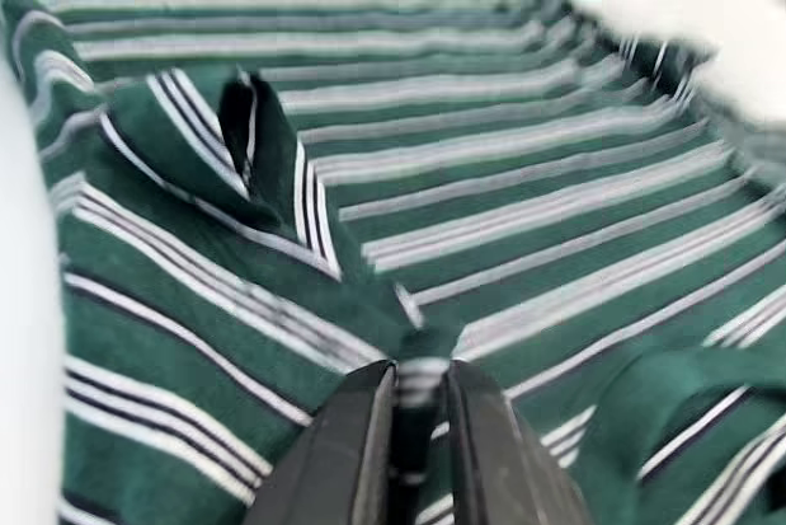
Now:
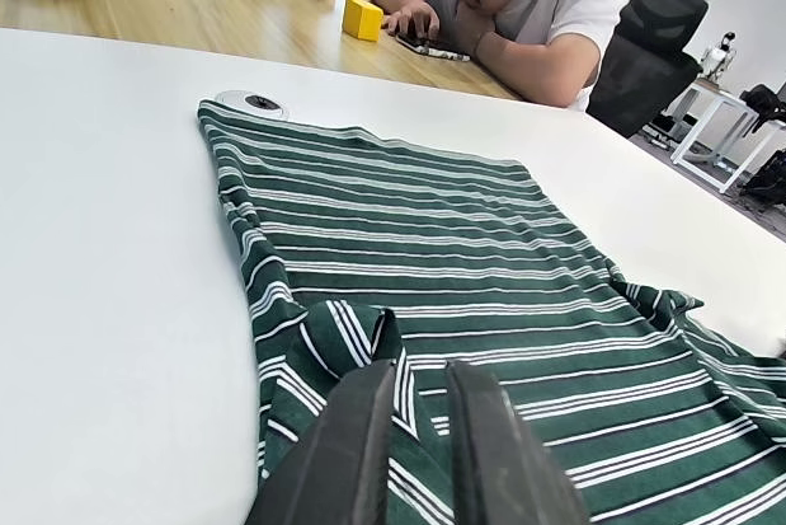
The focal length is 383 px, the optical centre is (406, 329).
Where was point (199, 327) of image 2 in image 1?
out of view
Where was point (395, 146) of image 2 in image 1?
out of view
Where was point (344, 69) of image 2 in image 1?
out of view
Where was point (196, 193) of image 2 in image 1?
out of view
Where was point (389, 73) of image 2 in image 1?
out of view
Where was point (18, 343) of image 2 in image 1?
out of view
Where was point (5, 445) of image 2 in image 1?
out of view
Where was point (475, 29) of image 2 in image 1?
out of view
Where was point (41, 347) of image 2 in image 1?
out of view
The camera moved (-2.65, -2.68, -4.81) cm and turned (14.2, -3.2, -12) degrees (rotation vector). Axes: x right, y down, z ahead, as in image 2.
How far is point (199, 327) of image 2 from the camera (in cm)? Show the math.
In image 1: out of view, so can't triangulate
Estimated depth ≈ 17.4 cm
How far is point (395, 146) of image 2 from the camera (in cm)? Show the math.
In image 1: out of view, so can't triangulate
Estimated depth ≈ 36.7 cm
